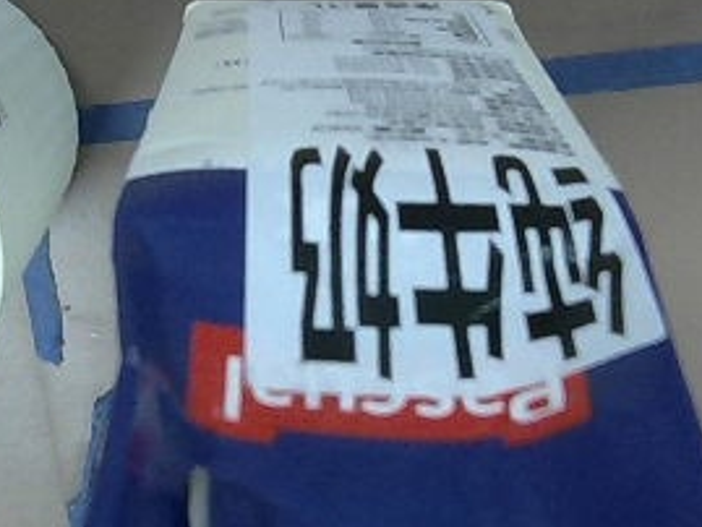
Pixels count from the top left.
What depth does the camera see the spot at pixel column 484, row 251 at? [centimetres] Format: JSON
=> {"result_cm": 15.3}
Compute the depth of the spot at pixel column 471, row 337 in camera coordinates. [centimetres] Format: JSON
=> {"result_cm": 14.2}
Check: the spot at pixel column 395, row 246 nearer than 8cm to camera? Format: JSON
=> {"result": false}
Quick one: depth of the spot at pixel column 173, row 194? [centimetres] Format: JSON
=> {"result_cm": 16.0}
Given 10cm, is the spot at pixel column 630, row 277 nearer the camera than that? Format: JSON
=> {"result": false}
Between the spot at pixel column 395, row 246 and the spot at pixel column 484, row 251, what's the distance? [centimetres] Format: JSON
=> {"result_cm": 1.1}
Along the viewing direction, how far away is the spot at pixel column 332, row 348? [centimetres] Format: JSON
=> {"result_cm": 14.0}
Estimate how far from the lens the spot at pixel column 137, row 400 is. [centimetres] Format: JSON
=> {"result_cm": 13.4}
